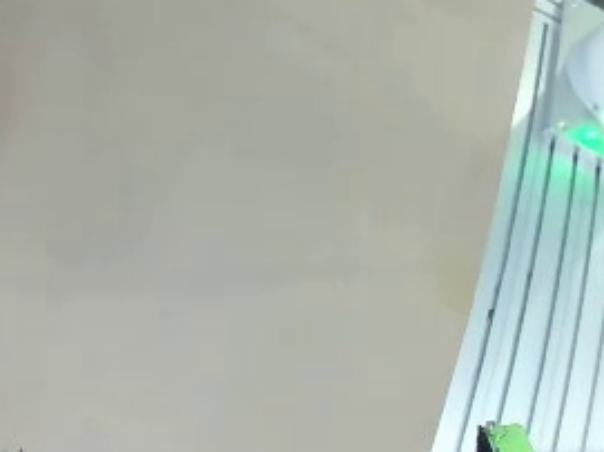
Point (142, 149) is zero centimetres above the table.
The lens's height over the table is forty-five centimetres.
